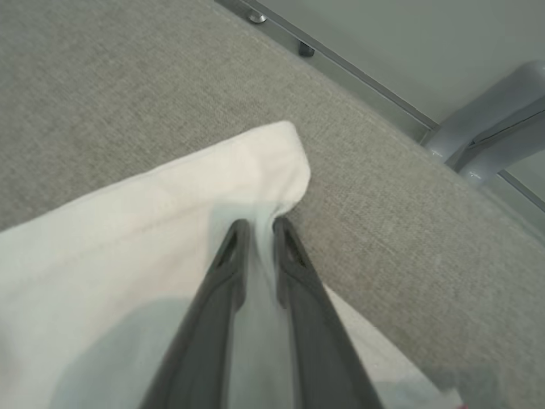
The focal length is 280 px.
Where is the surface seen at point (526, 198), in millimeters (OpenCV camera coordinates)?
(379, -9, 437)

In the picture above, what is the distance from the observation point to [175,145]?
4.68 inches

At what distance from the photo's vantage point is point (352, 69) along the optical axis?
0.417 meters

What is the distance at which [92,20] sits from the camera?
0.128 metres

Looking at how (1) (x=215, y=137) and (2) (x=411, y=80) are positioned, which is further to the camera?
(2) (x=411, y=80)

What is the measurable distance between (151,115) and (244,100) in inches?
1.71

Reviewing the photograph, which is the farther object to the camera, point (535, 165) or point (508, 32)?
point (535, 165)

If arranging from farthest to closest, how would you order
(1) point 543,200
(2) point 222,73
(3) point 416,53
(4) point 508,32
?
(1) point 543,200 → (3) point 416,53 → (4) point 508,32 → (2) point 222,73

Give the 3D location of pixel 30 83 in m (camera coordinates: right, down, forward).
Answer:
(-0.104, -0.052, 0.110)

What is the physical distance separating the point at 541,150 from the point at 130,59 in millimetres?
457

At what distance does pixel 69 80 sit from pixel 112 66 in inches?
0.77

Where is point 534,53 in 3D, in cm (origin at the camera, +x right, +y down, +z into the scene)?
(25.8, -14.9, 28.2)

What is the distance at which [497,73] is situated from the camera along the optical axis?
317mm

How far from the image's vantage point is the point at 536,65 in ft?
0.952

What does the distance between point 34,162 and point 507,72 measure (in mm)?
425

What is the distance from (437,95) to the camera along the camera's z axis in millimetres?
378

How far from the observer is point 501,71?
313 mm

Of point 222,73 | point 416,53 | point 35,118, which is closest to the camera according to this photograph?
point 35,118

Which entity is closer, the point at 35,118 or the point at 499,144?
the point at 35,118

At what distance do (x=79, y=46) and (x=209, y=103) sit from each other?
0.218 ft

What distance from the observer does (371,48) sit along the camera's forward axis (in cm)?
37.4

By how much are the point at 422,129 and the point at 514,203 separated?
0.624 ft

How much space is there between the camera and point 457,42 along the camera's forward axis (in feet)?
1.023
